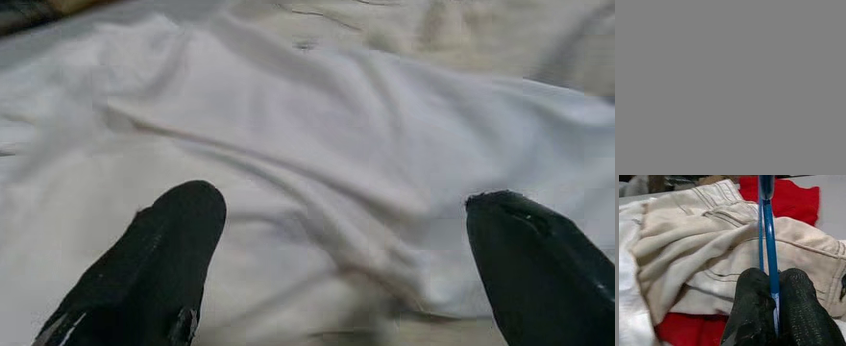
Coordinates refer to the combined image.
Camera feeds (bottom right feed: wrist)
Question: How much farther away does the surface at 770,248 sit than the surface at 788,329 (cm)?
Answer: 2.7

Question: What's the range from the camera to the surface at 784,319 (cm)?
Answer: 6.8

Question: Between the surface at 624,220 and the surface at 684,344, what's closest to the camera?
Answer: surface at 684,344

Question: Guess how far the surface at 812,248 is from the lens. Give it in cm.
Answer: 19.6

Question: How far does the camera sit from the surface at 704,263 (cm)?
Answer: 21.9

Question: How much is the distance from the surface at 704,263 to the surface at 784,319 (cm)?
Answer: 15.7

